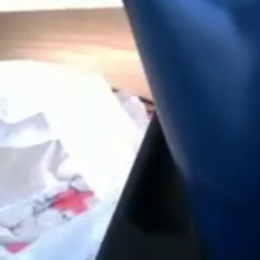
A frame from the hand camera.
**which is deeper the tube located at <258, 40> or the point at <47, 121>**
The point at <47, 121>

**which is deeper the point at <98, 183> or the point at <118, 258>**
The point at <98, 183>

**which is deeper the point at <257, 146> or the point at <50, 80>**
The point at <50, 80>

